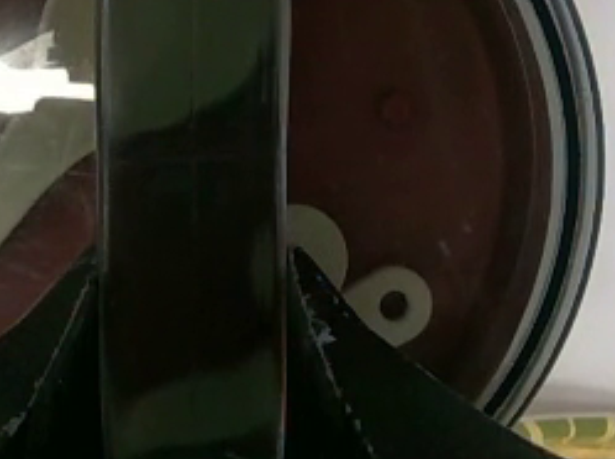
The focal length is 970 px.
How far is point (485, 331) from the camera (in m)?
0.171
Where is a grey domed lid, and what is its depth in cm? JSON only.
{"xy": [428, 97], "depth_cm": 17.1}
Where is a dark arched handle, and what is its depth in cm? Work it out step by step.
Location: (196, 72)
Edges: (100, 177), (285, 177)
Size in pixels = 285 - 100 = 185 px
Real size ≈ 2.1 cm
Depth = focal length * real size / size in pixels = 970 * 2.1 / 185 = 11.0 cm
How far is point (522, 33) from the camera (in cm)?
16.7
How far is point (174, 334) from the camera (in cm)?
11.1
